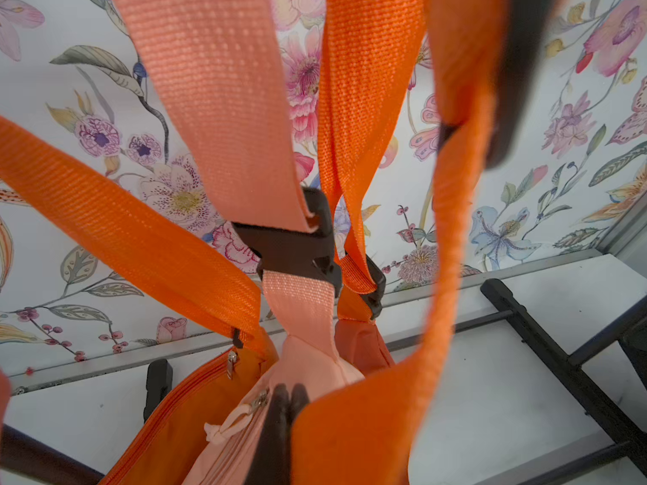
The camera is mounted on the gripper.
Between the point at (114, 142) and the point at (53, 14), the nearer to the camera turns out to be the point at (53, 14).
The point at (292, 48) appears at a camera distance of 26.5 cm.
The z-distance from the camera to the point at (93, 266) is 32.5 cm.
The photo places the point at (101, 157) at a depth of 25.9 cm.
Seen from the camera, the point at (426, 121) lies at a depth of 37.2 cm.
